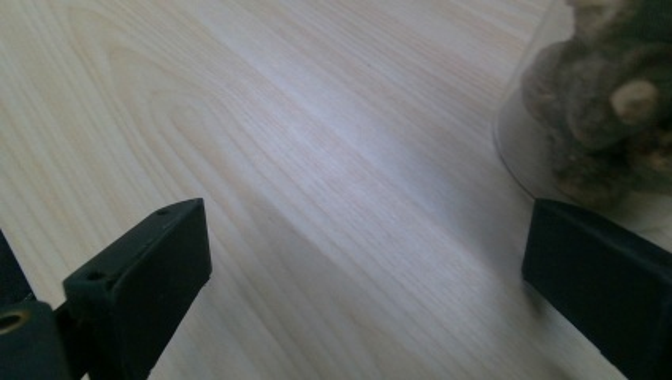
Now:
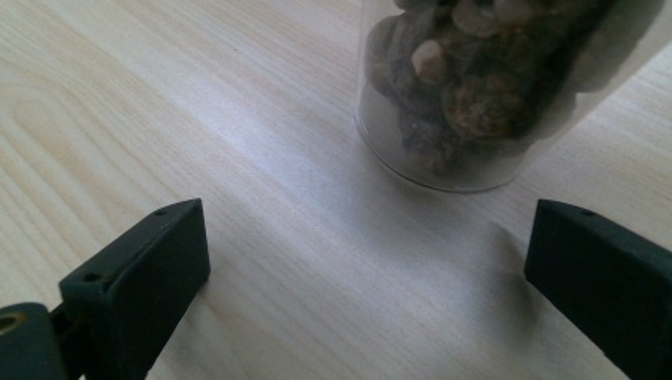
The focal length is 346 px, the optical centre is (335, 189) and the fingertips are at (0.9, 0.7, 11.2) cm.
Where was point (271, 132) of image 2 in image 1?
[407, 150]
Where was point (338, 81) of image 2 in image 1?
[474, 103]
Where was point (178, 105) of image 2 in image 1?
[316, 118]
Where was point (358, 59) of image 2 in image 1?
[509, 85]
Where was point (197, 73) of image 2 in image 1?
[332, 87]
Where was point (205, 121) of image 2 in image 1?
[342, 134]
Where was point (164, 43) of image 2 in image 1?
[300, 56]
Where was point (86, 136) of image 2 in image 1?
[233, 143]
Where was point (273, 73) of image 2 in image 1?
[408, 91]
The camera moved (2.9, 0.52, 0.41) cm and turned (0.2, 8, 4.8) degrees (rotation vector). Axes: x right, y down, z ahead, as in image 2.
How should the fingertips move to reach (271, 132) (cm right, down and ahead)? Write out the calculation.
In image 1: (407, 150)
Lens distortion: small
With the camera's turn undone = (407, 150) rotated by (-0.2, -8, -4.8) degrees = (354, 148)
Shift in x = 354 − 271 = 83 px
Pixels from centre = 354 − 335 = 19 px
Depth = (focal length × move right − pixels from centre × move ahead) ÷ shift = (346 × 2.9 − 19 × 0.41) ÷ 83 = (1003.4 − 7.79) ÷ 83 = 995.61 ÷ 83 = 12.0 cm
Right of the camera = (x − centre x) × depth ÷ focal length = (271 − 335) × 12.0 ÷ 346 = -2.2 cm
Down from the camera = (y − centre y) × depth ÷ focal length = (132 − 189) × 12.0 ÷ 346 = -2.0 cm
From the fingertips = (right, down, depth) − fingertips = (-2.2, -2.0, 12.0) − (0.9, 0.7, 11.2) = (-3.1, -2.7, 0.8) cm
If I closed now, would that point be between the fingertips? no
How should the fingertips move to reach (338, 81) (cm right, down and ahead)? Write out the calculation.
In image 1: (474, 103)
Lens distortion: small
With the camera's turn undone = (474, 103) rotated by (-0.2, -8, -4.8) degrees = (413, 99)
Shift in x = 413 − 338 = 75 px
Pixels from centre = 413 − 335 = 78 px
Depth = (focal length × move right − pixels from centre × move ahead) ÷ shift = (346 × 2.9 − 78 × 0.41) ÷ 75 = (1003.4 − 31.98) ÷ 75 = 971.42 ÷ 75 = 13.0 cm
Right of the camera = (x − centre x) × depth ÷ focal length = (338 − 335) × 13.0 ÷ 346 = 0.1 cm
Down from the camera = (y − centre y) × depth ÷ focal length = (81 − 189) × 13.0 ÷ 346 = -4.1 cm
From the fingertips = (right, down, depth) − fingertips = (0.1, -4.1, 13.0) − (0.9, 0.7, 11.2) = (-0.8, -4.8, 1.8) cm
If I closed now, would that point be between the fingertips? no
